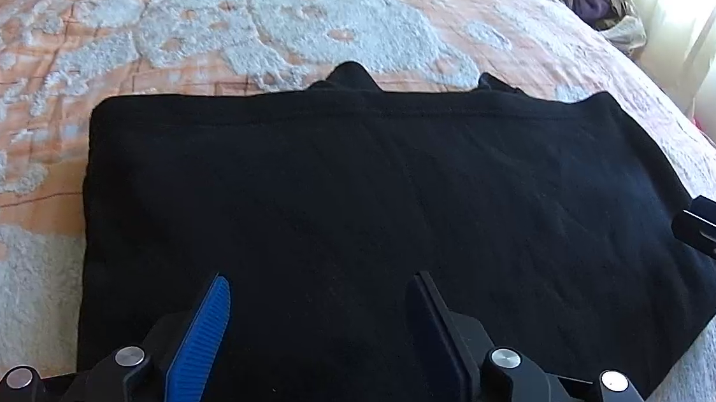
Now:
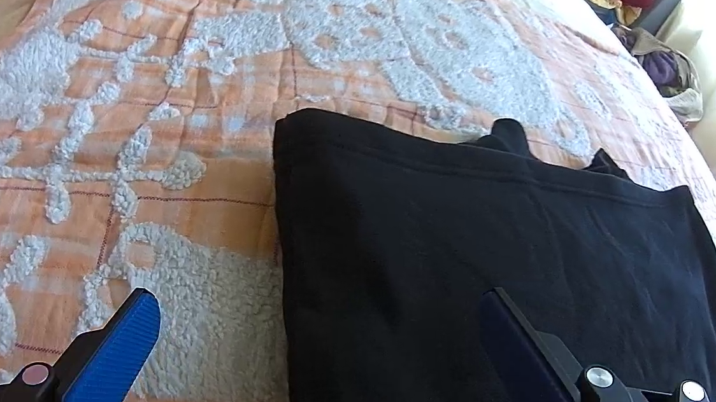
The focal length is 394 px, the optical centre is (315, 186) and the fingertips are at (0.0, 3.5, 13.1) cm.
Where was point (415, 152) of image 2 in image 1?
[220, 111]
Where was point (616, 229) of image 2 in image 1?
[507, 145]
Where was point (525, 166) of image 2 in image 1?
[360, 98]
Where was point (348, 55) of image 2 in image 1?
[191, 50]
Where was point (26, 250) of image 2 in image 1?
out of view
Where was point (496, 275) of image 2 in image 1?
[316, 212]
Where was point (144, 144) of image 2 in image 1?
[1, 164]
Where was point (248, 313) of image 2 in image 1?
[73, 286]
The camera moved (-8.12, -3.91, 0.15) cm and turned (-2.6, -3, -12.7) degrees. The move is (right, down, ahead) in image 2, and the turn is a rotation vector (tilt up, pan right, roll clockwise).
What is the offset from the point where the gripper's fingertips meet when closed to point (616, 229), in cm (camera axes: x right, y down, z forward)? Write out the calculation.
Same point in image 1: (507, 145)
Lens distortion: too large to triangulate
Depth ≈ 23.2 cm
Right of the camera ≈ 22.8 cm
Down from the camera ≈ 3.2 cm
Offset = (right, down, depth) - fingertips = (22.8, 3.2, 23.2) - (0.0, 3.5, 13.1) = (22.8, -0.3, 10.1) cm
Would closing now pinch that exact spot? no
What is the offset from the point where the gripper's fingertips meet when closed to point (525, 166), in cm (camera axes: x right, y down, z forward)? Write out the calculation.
Same point in image 1: (360, 98)
Lens distortion: too large to triangulate
Depth ≈ 22.4 cm
Right of the camera ≈ 13.4 cm
Down from the camera ≈ -1.3 cm
Offset = (right, down, depth) - fingertips = (13.4, -1.3, 22.4) - (0.0, 3.5, 13.1) = (13.4, -4.8, 9.3) cm
Would closing now pinch that exact spot? no
